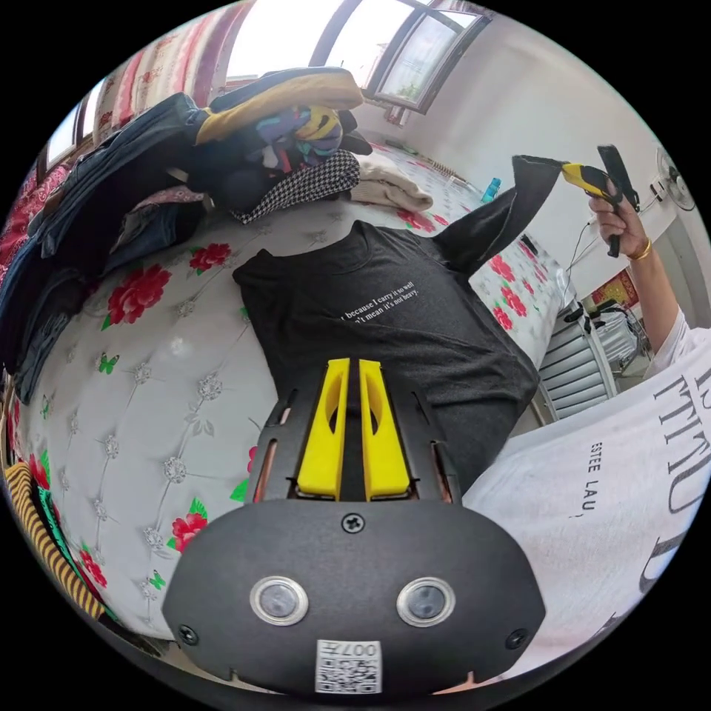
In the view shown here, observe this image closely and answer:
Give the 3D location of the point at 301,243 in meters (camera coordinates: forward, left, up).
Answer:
(0.540, 0.165, 0.343)

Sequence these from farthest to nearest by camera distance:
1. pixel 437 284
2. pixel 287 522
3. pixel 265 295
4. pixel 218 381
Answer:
pixel 437 284
pixel 265 295
pixel 218 381
pixel 287 522

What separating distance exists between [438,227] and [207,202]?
987mm

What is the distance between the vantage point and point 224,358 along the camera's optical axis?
1.177 ft

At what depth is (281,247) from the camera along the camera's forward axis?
51.1cm

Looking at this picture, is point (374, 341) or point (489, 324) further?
point (489, 324)

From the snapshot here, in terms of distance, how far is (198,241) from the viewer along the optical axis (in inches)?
17.54

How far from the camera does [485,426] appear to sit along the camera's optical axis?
1.478ft

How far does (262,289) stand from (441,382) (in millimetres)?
447

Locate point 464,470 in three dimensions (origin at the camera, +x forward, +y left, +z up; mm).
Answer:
(398, -241, -248)

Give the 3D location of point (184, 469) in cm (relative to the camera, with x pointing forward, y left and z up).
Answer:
(25.8, 30.6, -19.2)

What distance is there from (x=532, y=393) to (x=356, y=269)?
0.721m

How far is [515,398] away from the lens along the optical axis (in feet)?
1.672

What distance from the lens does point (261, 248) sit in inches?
19.42

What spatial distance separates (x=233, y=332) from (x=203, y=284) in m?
0.177

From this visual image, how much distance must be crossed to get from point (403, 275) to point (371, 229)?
0.697 feet

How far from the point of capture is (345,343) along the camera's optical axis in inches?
16.80

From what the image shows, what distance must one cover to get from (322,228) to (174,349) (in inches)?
21.72

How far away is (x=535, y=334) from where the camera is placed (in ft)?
2.523

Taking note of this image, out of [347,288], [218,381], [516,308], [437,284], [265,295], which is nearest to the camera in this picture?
[218,381]

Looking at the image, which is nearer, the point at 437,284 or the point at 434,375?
the point at 434,375

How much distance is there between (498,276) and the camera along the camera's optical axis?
2.843 feet

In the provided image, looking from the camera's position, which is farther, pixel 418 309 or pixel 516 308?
pixel 516 308
